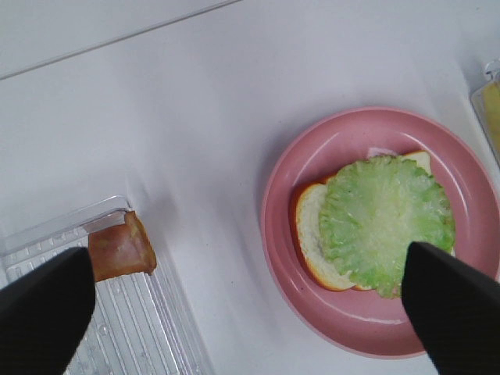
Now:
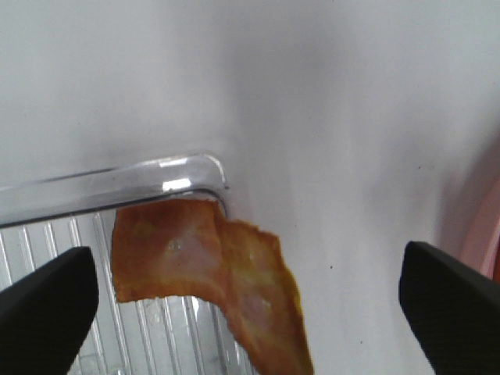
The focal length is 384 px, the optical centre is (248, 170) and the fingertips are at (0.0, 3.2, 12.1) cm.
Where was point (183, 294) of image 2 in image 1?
[128, 273]
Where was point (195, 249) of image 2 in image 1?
[131, 248]
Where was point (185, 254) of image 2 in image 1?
[126, 252]
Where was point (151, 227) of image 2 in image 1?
[106, 241]
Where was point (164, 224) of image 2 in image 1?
[112, 239]
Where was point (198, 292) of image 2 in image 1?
[136, 270]
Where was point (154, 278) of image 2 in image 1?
[112, 267]
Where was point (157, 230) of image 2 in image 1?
[109, 242]
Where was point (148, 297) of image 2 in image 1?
[110, 277]
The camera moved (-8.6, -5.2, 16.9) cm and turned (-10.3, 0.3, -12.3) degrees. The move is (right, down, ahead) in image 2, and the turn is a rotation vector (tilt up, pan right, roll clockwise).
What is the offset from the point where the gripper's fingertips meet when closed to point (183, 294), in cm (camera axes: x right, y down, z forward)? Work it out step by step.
Same point in image 1: (128, 273)
Lens distortion: small
With the camera's turn undone = (128, 273) rotated by (10.3, -0.3, 12.3) degrees = (117, 175)
Shift in y = 175 - 294 = -119 px
Pixels from centre = 175 - 170 = 5 px
Depth = (focal length · move down - pixels from centre · move ahead) / shift = (384 · (-5.2) - 5 · 16.9) / (-119) = (-1996.8 - 84.5) / (-119) = -2081.3 / (-119) = 17.5 cm
Right of the camera = (x - centre x) · depth / focal length = (183 - 248) · 17.5 / 384 = -3.0 cm
Down from the camera = (y - centre y) · depth / focal length = (294 - 170) · 17.5 / 384 = 5.7 cm
From the fingertips = (right, down, depth) - fingertips = (-3.0, 5.7, 17.5) - (0.0, 3.2, 12.1) = (-3.0, 2.5, 5.4) cm
Is that point where the fingertips would close? no
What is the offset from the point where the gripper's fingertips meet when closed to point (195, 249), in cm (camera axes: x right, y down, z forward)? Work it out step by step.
Same point in image 1: (131, 248)
Lens distortion: small
With the camera's turn undone = (131, 248) rotated by (10.3, -0.3, 12.3) degrees = (124, 152)
Shift in y = 152 - 249 = -97 px
Pixels from centre = 152 - 170 = -18 px
Depth = (focal length · move down - pixels from centre · move ahead) / shift = (384 · (-5.2) - (-18) · 16.9) / (-97) = (-1996.8 - (-304.2)) / (-97) = -1692.6 / (-97) = 17.4 cm
Right of the camera = (x - centre x) · depth / focal length = (195 - 248) · 17.4 / 384 = -2.4 cm
Down from the camera = (y - centre y) · depth / focal length = (249 - 170) · 17.4 / 384 = 3.6 cm
From the fingertips = (right, down, depth) - fingertips = (-2.4, 3.6, 17.4) - (0.0, 3.2, 12.1) = (-2.4, 0.4, 5.3) cm
Is that point where the fingertips would close? no
